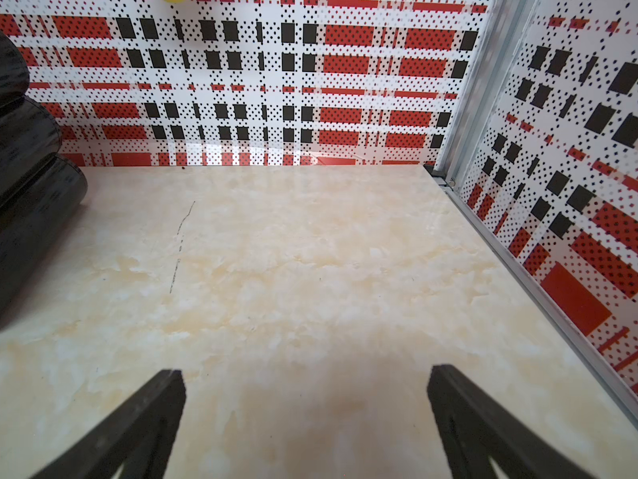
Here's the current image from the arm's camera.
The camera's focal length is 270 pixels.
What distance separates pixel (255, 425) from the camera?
17.9cm.
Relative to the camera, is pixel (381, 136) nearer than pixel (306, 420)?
No.
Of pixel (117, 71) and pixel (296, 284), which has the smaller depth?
Pixel (296, 284).
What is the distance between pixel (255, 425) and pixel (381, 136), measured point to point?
41.4cm.
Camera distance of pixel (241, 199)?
38.0cm.
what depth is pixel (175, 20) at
33.8cm.
